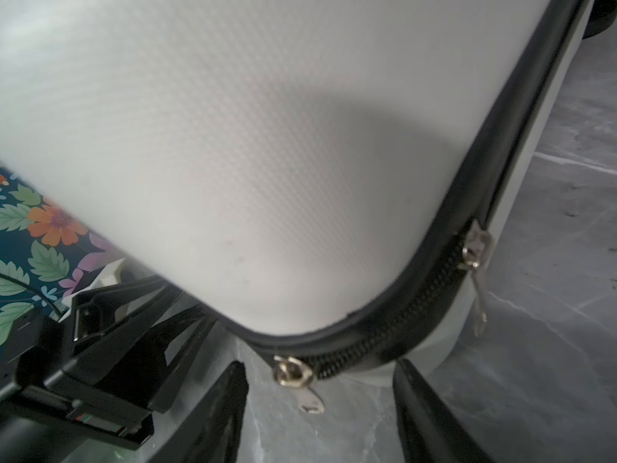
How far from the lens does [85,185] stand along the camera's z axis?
0.049 meters

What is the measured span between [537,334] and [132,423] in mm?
256

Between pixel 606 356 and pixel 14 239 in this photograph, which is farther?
pixel 14 239

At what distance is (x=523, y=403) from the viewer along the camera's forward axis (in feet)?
0.425

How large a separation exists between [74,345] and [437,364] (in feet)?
0.724

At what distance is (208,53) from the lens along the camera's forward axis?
39 mm

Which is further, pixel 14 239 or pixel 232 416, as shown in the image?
pixel 14 239

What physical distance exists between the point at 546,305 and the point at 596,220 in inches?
2.52

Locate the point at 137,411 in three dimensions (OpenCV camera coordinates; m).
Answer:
(-0.114, 0.112, 0.179)

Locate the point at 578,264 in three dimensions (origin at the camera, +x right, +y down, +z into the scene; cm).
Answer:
(16.0, 1.8, 14.8)

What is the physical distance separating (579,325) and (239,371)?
0.569ft

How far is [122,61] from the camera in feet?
0.127

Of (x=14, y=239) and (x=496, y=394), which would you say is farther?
(x=14, y=239)

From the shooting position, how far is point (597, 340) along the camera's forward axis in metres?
0.128

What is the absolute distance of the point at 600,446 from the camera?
0.111m

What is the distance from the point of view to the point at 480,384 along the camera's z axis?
0.463 feet

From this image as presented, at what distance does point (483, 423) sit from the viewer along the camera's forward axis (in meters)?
0.133
